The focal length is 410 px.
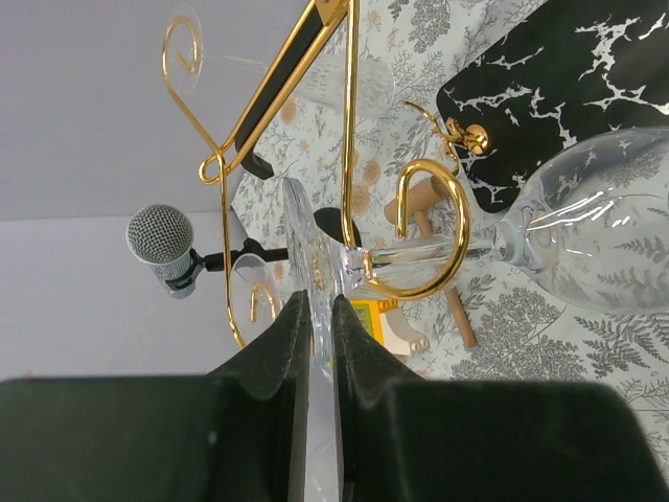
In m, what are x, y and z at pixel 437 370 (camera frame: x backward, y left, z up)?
(-0.473, -0.128, -0.134)

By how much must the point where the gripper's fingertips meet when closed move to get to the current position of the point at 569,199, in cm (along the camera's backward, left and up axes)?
(-0.8, -9.6, 4.0)

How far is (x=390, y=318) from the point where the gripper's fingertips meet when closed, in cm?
34.8

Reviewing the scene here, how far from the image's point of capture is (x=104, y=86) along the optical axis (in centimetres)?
52.0

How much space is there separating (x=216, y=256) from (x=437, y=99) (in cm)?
29.1

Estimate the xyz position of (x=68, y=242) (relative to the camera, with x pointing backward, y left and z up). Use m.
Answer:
(-0.613, 0.389, 0.019)

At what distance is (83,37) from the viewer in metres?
0.469

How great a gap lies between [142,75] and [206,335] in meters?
0.373

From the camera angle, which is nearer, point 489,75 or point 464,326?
point 489,75

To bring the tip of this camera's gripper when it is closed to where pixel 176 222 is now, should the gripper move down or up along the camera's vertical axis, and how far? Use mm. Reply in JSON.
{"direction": "up", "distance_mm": 44}

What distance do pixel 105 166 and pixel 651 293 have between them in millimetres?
657

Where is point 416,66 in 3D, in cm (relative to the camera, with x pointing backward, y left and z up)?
(-45.1, -10.0, 20.8)

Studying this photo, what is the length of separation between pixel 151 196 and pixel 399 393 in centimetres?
72.9

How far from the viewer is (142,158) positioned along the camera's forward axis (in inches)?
24.74

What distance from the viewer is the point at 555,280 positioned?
17.0 centimetres

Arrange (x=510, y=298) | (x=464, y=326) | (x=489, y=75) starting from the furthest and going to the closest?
(x=464, y=326) > (x=510, y=298) > (x=489, y=75)

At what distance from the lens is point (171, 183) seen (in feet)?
2.282

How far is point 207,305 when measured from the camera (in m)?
0.656

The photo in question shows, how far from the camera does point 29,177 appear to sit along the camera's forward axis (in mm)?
559

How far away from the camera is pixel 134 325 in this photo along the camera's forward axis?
0.578 meters

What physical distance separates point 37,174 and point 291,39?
0.536m

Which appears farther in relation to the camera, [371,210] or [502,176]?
[371,210]

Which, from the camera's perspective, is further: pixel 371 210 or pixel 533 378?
pixel 371 210

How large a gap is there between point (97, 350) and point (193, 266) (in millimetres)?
218

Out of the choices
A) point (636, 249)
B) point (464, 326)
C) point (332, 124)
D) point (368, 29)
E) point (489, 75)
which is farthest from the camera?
point (332, 124)

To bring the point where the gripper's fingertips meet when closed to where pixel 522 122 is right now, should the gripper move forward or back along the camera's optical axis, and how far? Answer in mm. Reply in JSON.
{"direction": "forward", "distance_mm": 204}

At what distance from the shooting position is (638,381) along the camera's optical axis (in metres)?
0.325
